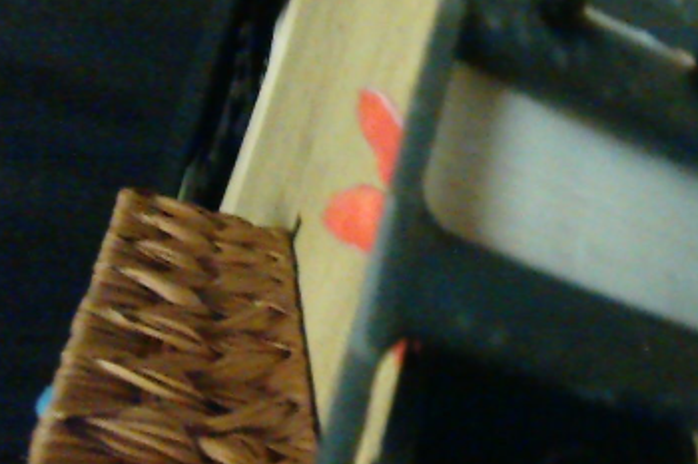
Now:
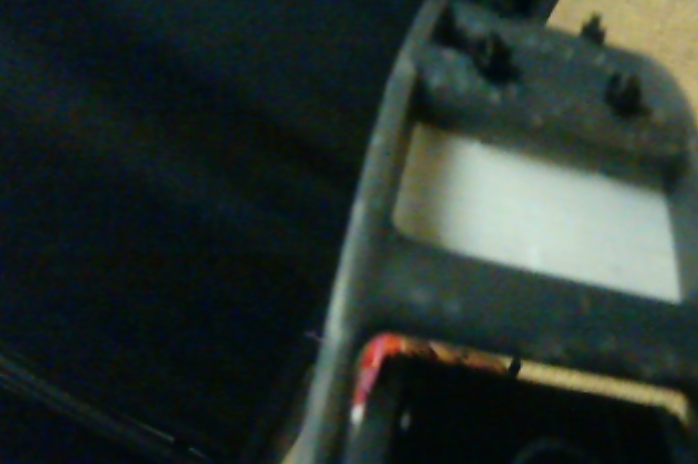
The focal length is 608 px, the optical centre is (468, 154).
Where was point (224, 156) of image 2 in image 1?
[1, 74]
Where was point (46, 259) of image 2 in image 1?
out of view
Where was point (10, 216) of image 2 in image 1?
out of view
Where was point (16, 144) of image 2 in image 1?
out of view
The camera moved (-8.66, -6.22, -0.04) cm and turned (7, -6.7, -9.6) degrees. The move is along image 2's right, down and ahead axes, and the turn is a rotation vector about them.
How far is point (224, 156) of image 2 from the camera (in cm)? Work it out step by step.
In image 1: (1, 74)
Lens distortion: too large to triangulate
Depth by eye: about 57.4 cm
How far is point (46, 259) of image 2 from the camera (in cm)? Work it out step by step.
In image 1: out of view, so can't triangulate
Depth by eye: about 55.5 cm
